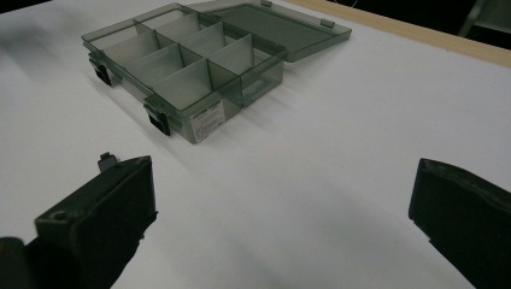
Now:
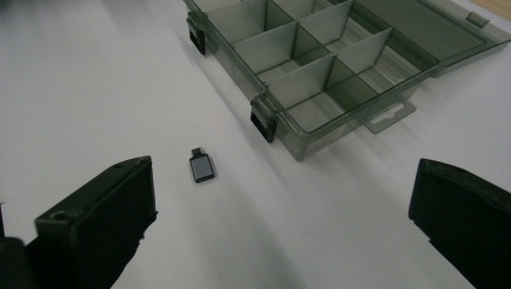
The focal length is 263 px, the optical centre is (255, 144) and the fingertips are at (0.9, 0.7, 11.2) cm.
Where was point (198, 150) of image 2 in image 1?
[106, 154]
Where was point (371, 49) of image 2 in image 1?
[243, 53]
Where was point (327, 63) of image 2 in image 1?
[203, 66]
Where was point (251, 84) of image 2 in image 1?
[141, 92]
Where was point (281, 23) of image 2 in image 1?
[165, 46]
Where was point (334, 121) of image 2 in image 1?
[204, 99]
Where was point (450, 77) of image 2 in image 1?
[311, 63]
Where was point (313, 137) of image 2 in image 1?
[191, 115]
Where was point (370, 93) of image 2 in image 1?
[233, 76]
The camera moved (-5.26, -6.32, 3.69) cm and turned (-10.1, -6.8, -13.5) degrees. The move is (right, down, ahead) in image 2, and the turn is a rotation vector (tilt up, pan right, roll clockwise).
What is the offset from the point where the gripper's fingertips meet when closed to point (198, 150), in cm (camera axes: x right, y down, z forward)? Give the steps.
Match in image 1: (106, 154)
Lens distortion: small
Without the rotation = (106, 154) rotated by (10.1, 6.8, 13.5) degrees = (149, 78)
Shift in y = 78 - 150 = -72 px
Pixels from centre = 78 - 144 = -66 px
Depth = (focal length * move down - pixels from centre * move ahead) / shift = (263 * (-6.32) - (-66) * 3.69) / (-72) = (-1662.16 - (-243.54)) / (-72) = -1418.62 / (-72) = 19.7 cm
Right of the camera = (x - centre x) * depth / focal length = (198 - 255) * 19.7 / 263 = -4.3 cm
Down from the camera = (y - centre y) * depth / focal length = (150 - 144) * 19.7 / 263 = 0.4 cm
From the fingertips = (right, down, depth) - fingertips = (-4.3, 0.4, 19.7) - (0.9, 0.7, 11.2) = (-5.2, -0.3, 8.5) cm
Between the fingers? no
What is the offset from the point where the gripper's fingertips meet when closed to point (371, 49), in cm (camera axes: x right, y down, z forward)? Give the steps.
Match in image 1: (243, 53)
Lens distortion: small
Without the rotation = (243, 53) rotated by (10.1, 6.8, 13.5) degrees = (304, 0)
Shift in x = 304 - 371 = -67 px
Pixels from centre = 304 - 255 = 49 px
Depth = (focal length * move right - pixels from centre * move ahead) / shift = (263 * (-5.26) - 49 * 3.69) / (-67) = (-1383.38 - 180.81) / (-67) = -1564.19 / (-67) = 23.3 cm
Right of the camera = (x - centre x) * depth / focal length = (371 - 255) * 23.3 / 263 = 10.3 cm
Down from the camera = (y - centre y) * depth / focal length = (49 - 144) * 23.3 / 263 = -8.4 cm
From the fingertips = (right, down, depth) - fingertips = (10.3, -8.4, 23.3) - (0.9, 0.7, 11.2) = (9.4, -9.1, 12.1) cm
Between the fingers? no
